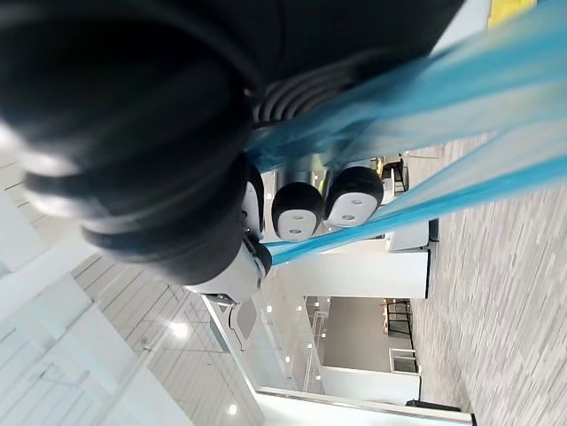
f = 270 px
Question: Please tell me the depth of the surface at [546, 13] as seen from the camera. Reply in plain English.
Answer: Approximately 6.1 cm.

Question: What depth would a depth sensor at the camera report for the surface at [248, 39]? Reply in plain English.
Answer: 4.6 cm, roughly.

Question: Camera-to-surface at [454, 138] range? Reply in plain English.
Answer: The depth is 9.6 cm.

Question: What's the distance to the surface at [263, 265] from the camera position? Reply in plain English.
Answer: It's roughly 11.8 cm from the lens.

